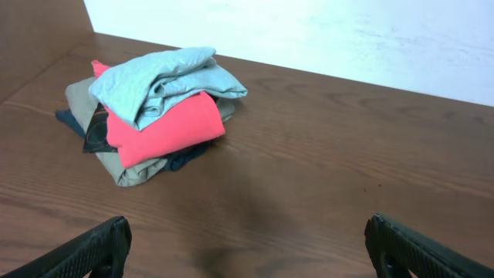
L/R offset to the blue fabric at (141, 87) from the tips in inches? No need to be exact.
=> left: 6in
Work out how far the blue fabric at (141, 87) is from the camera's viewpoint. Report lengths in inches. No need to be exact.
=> approximately 15in
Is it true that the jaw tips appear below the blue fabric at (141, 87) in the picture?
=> yes
